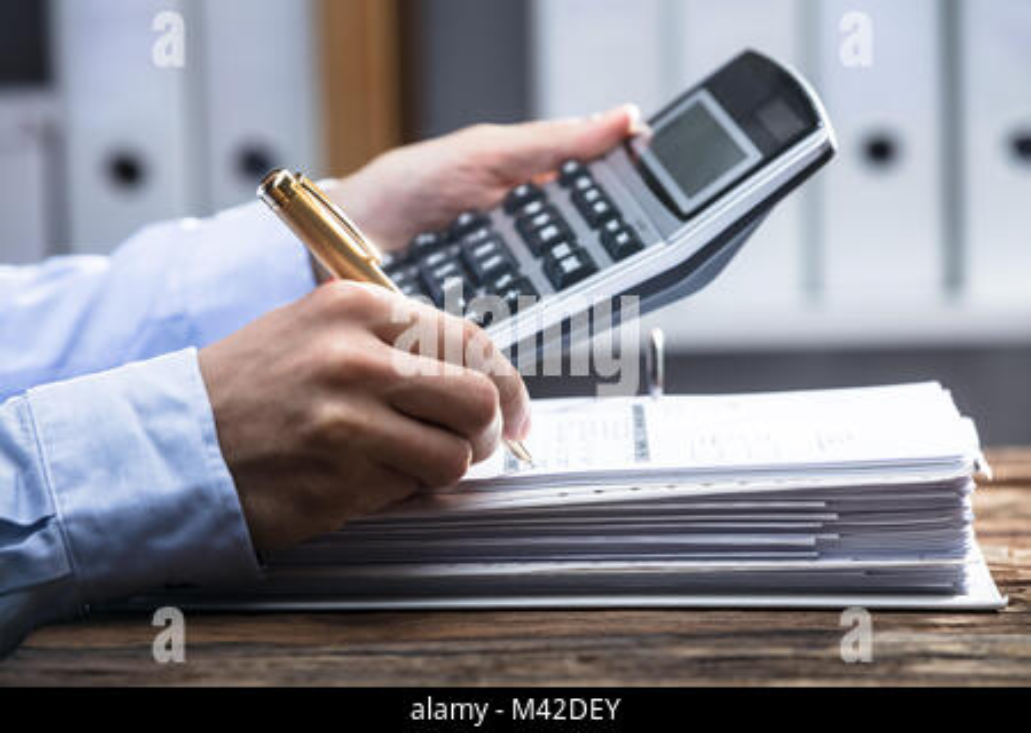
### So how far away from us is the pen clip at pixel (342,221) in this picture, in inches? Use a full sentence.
The distance between the lens and the pen clip at pixel (342,221) is 26.3 inches.

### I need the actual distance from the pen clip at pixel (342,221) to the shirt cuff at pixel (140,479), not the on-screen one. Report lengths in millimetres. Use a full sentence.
In the real scene, the pen clip at pixel (342,221) and the shirt cuff at pixel (140,479) are separated by 109 millimetres, point to point.

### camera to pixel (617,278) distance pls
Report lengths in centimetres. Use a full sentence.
Seen from the camera, pixel (617,278) lies at a depth of 72.8 centimetres.

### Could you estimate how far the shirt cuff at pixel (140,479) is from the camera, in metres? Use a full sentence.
The distance from the camera to the shirt cuff at pixel (140,479) is 0.628 metres.

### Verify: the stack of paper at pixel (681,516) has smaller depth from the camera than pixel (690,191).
yes

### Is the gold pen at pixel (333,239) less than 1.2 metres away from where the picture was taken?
yes

